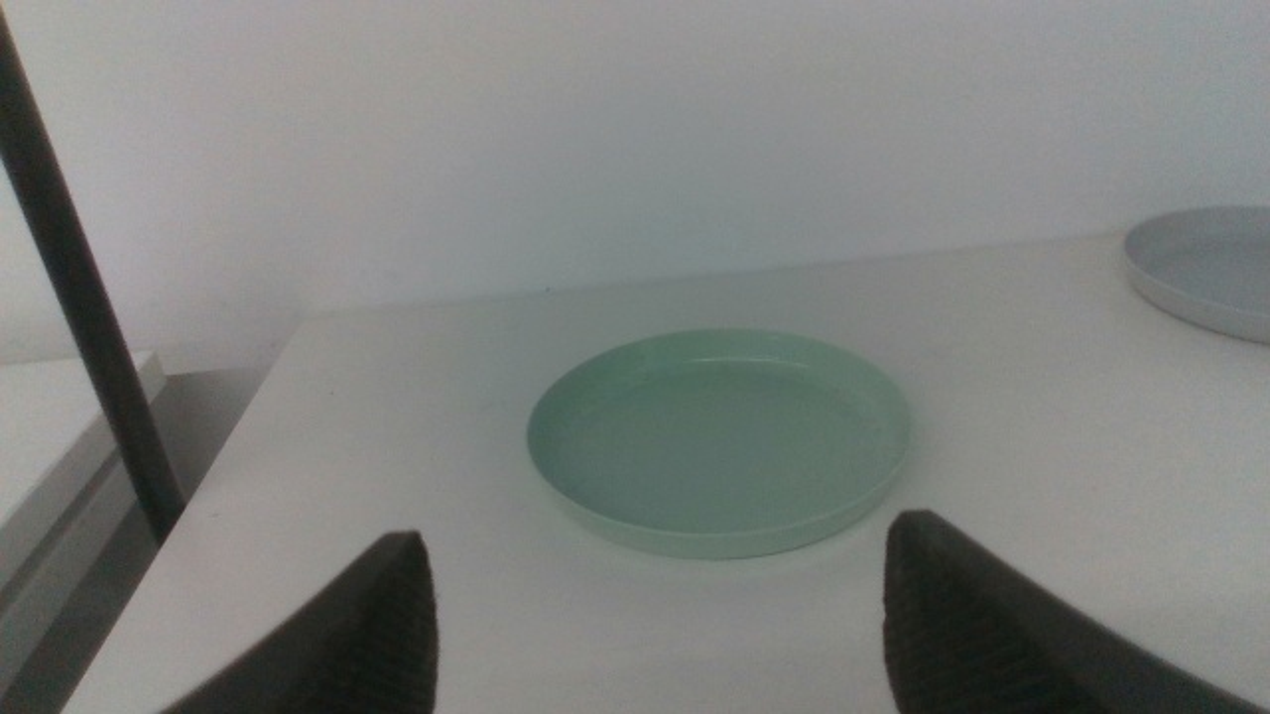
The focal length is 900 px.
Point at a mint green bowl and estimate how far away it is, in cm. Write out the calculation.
Position in the image: (721, 435)
Opposite edges: (528, 444), (905, 444)
Size in the image = 905 - 528 = 377 px
Physical size ≈ 18.6 cm
Depth = focal length · physical size / size in the image = 900 · 18.6 / 377 = 44.4 cm
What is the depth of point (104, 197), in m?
0.613
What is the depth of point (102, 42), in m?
0.566
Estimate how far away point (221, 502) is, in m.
0.456
